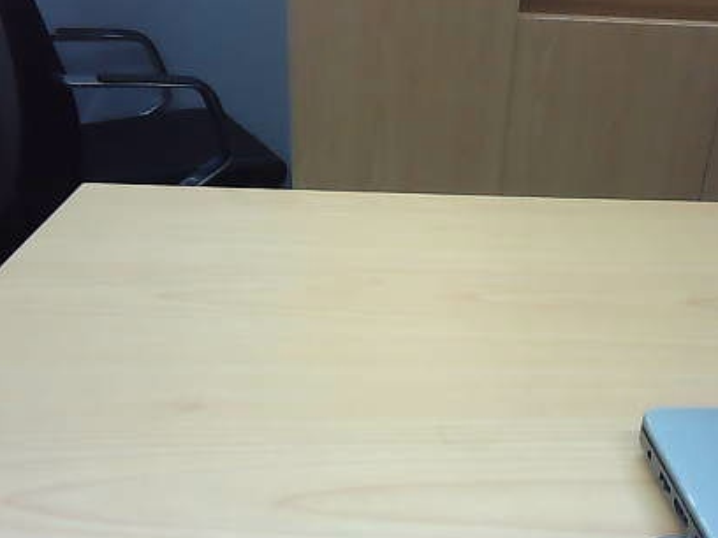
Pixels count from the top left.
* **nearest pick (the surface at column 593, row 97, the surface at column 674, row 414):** The surface at column 674, row 414
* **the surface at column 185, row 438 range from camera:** 39 cm
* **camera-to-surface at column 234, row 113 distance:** 240 cm
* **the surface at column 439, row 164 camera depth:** 193 cm
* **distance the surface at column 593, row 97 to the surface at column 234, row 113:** 106 cm
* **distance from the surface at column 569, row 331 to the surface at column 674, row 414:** 13 cm
